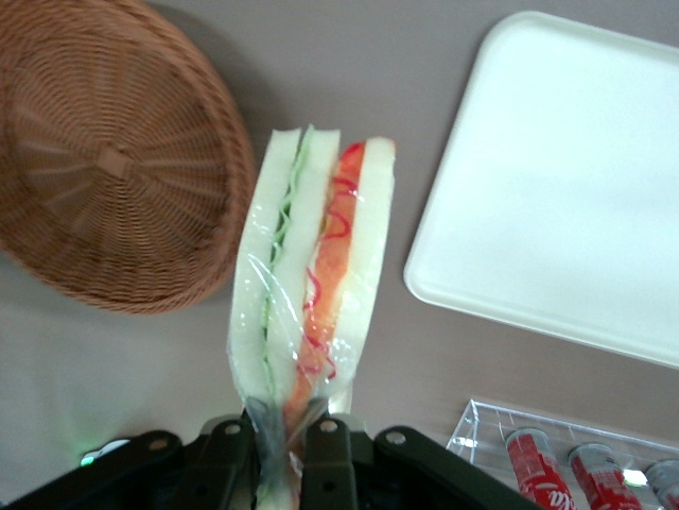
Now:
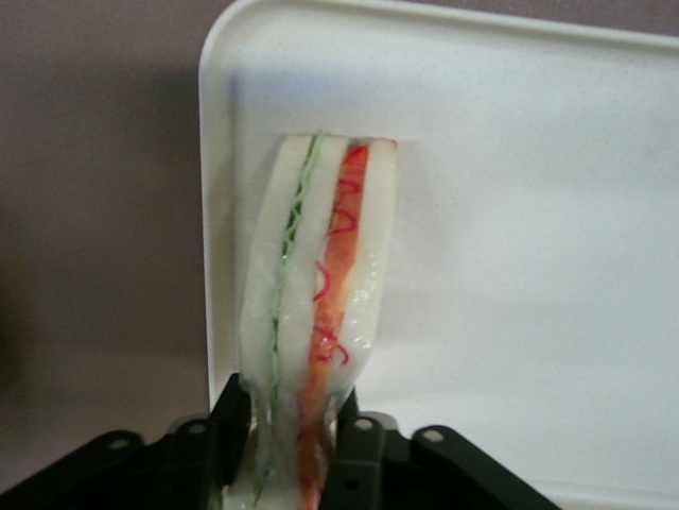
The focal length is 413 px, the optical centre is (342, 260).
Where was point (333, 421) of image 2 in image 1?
moved
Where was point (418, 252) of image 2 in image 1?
[558, 161]
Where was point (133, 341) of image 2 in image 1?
hidden
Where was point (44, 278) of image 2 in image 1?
hidden
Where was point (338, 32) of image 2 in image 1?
[552, 34]
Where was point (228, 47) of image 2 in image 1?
[494, 34]
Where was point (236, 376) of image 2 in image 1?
on the gripper
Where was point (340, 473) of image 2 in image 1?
on the gripper
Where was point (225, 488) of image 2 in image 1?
on the gripper
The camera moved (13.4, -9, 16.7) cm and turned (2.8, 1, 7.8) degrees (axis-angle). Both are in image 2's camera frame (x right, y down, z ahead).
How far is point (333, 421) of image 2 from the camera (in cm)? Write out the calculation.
Same point in image 1: it moved, so can't triangulate
Depth: about 12.8 cm
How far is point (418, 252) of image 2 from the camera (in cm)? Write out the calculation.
Same point in image 1: (558, 161)
Lens distortion: small
Without the rotation = (558, 161) rotated by (-2.8, -1, -7.8) degrees = (533, 156)
Parallax in x = 533 - 418 = 115 px
Pixels from centre = 533 - 342 = 191 px
Depth = (focal length * move right - pixels from centre * move ahead) / parallax = (413 * 13.4 - 191 * 16.7) / 115 = (5534.2 - 3189.7) / 115 = 2344.5 / 115 = 20.4 cm
